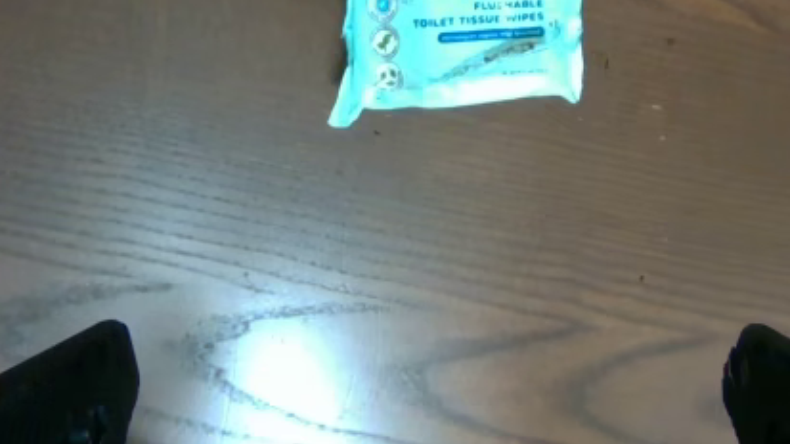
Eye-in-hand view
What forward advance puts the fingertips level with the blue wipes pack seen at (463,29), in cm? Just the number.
19.7
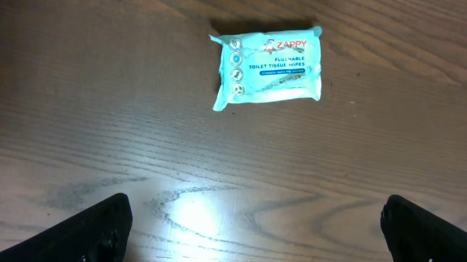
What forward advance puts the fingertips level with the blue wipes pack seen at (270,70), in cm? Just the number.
19.7
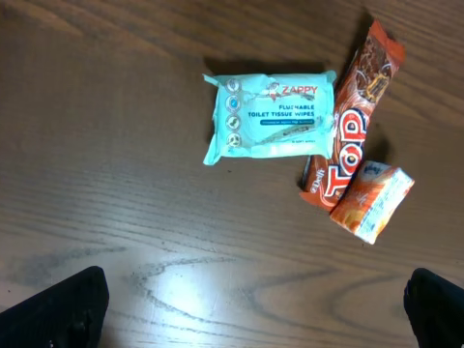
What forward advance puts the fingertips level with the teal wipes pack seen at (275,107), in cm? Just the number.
20.1
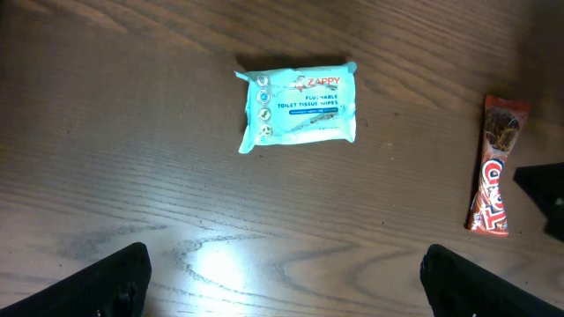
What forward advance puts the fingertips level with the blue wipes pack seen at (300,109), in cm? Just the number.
19.7
